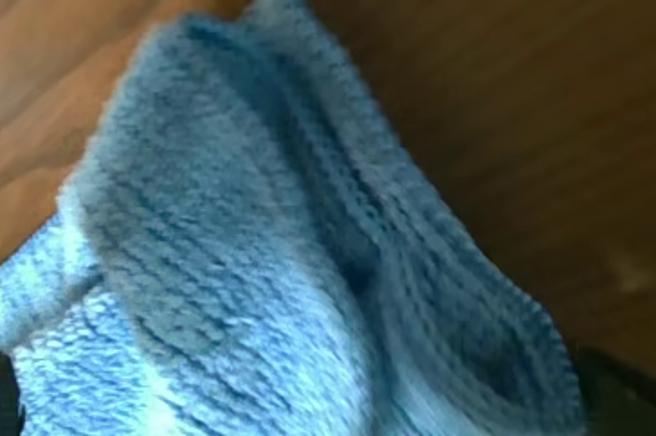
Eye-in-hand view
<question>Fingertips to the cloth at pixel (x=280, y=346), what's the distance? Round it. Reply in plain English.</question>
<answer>The cloth at pixel (x=280, y=346) is located 0.01 meters from the end effector's fingertips.</answer>
